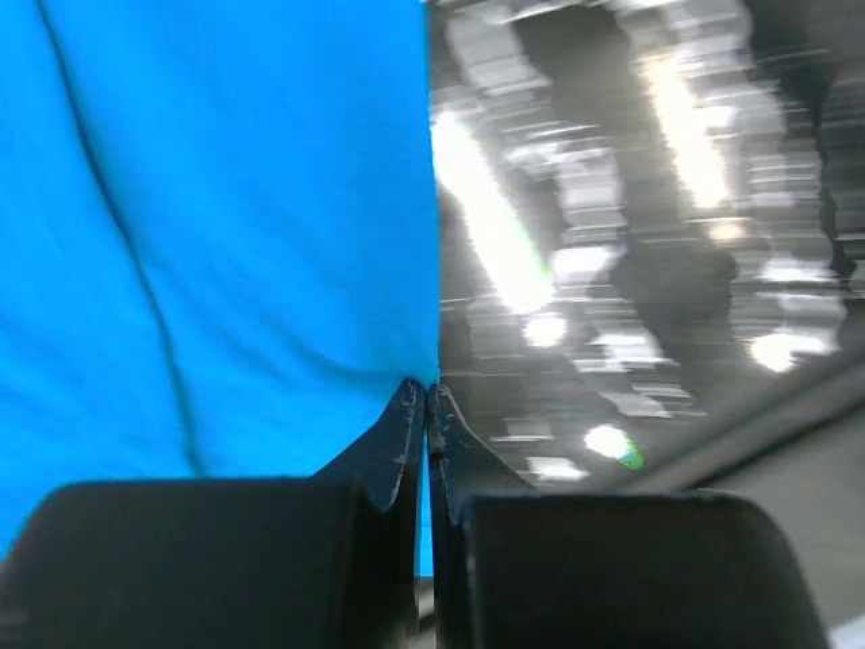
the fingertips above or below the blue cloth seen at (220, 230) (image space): below
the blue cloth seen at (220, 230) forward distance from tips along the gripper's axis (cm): 4
